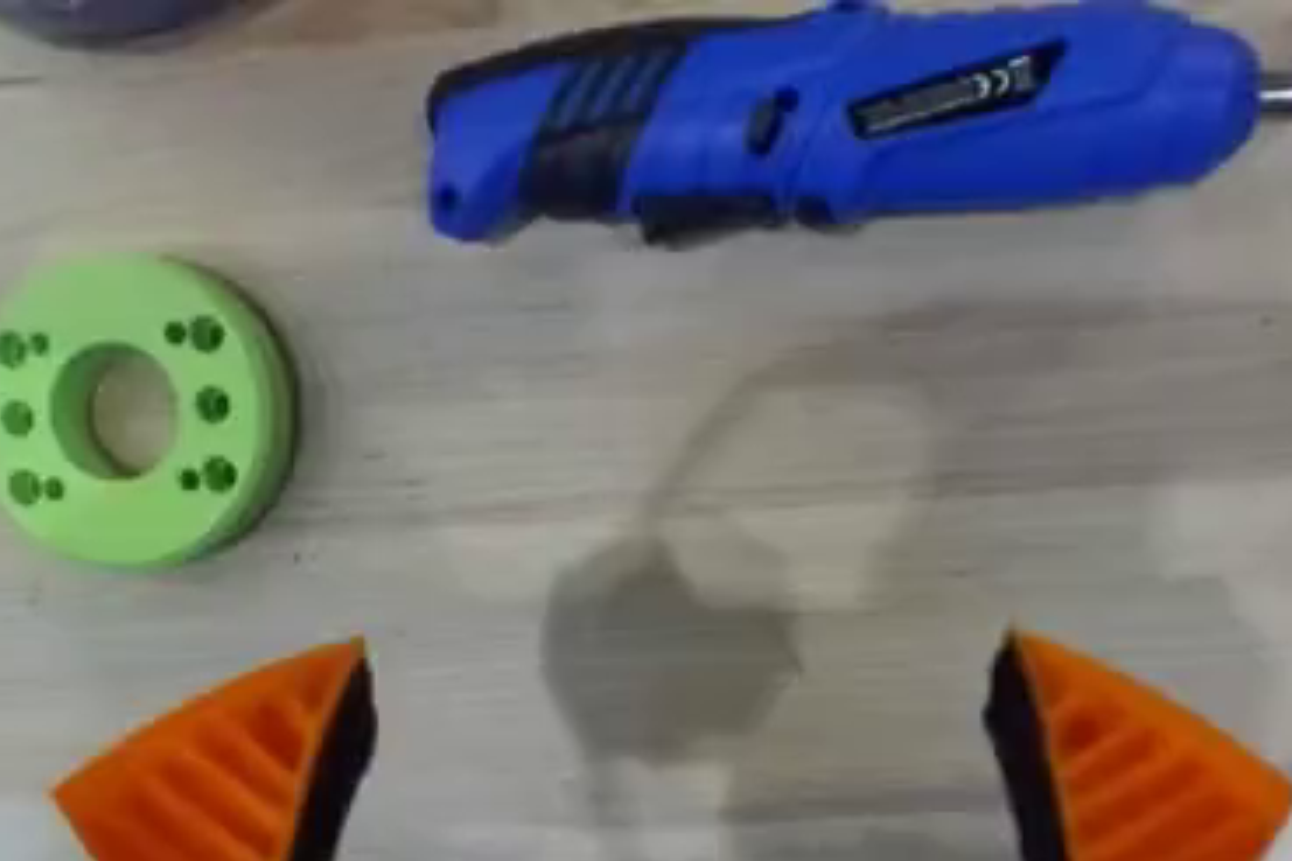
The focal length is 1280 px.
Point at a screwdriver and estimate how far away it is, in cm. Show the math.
Position in the image: (842, 124)
Endpoints: (428, 155), (1261, 72)
Size in pixels = √((1261 − 428)² + (155 − 72)²) = 837 px
Actual size ≈ 20.1 cm
Depth = focal length × actual size ÷ size in pixels = 1280 × 20.1 ÷ 837 = 30.7 cm
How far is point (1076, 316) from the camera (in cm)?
34.4
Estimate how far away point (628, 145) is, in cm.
31.8
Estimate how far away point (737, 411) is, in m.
0.357
